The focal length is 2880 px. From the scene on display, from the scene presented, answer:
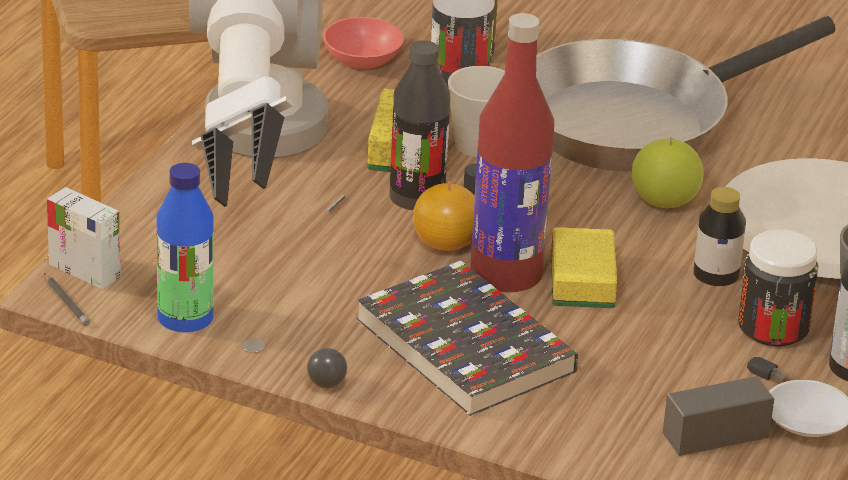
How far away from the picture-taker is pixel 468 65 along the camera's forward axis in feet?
10.671

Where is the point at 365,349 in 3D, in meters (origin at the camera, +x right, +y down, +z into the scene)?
(-0.059, 0.110, 2.885)

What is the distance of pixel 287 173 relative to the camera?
315.1 cm

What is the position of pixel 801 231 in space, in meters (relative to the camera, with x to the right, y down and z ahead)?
(0.406, -0.009, 3.091)

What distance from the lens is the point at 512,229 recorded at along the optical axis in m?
2.935

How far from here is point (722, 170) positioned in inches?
125.75

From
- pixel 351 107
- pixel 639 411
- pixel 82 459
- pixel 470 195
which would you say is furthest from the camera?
pixel 82 459

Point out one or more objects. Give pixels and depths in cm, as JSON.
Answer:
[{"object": "bottle", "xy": [513, 169], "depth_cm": 289.5}, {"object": "ball", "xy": [327, 368], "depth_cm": 280.3}]

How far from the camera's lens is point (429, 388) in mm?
2835

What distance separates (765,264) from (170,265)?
0.592m

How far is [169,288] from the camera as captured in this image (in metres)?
2.871

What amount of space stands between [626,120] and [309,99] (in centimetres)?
36.2

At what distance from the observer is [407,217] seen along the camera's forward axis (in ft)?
10.132

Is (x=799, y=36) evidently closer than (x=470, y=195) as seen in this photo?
No

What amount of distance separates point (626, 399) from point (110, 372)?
1.434 m

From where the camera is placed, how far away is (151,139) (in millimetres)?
4638

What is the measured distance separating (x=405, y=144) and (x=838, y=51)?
2.112 ft

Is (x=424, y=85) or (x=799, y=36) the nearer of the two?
(x=424, y=85)
